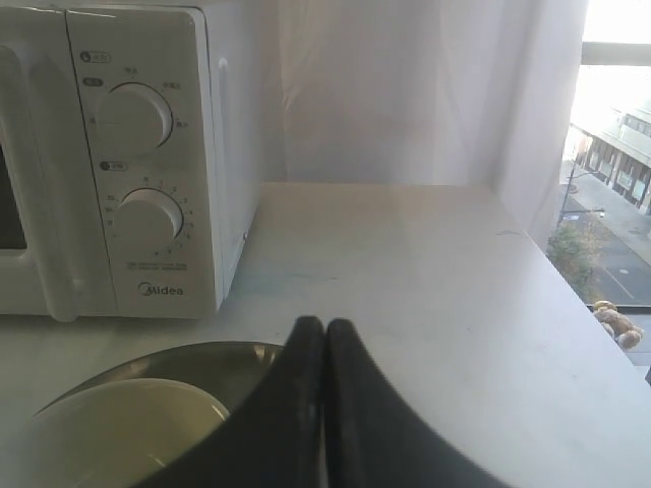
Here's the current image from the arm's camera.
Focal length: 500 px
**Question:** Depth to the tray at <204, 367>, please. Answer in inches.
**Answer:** Roughly 14.1 inches.

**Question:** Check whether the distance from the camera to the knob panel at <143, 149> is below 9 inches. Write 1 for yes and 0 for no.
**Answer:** 0

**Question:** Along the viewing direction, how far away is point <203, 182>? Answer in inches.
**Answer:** About 14.5 inches.

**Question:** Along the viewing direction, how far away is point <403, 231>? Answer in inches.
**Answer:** It's roughly 24.6 inches from the lens.

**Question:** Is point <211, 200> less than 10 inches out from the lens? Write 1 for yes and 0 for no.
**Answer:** 0

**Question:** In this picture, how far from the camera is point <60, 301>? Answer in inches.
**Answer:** It's 15.7 inches away.

